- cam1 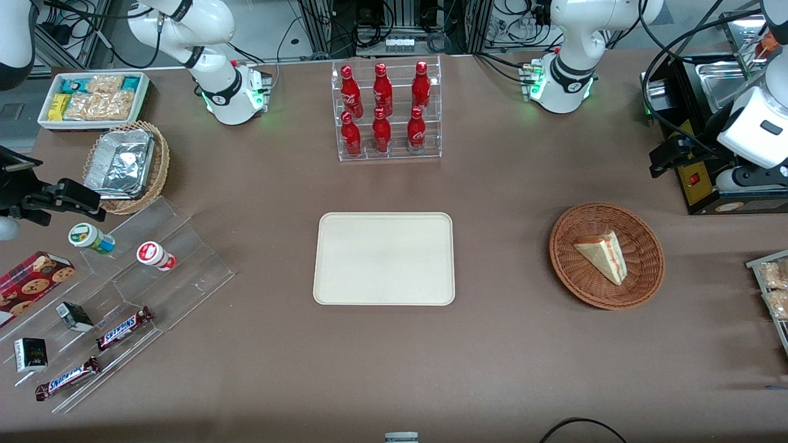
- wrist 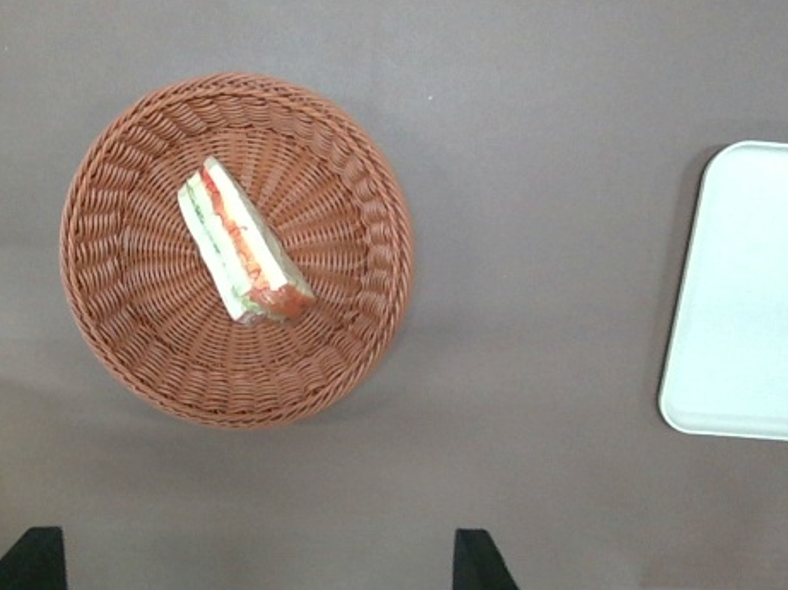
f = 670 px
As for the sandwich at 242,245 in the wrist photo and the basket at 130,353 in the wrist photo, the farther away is the basket.
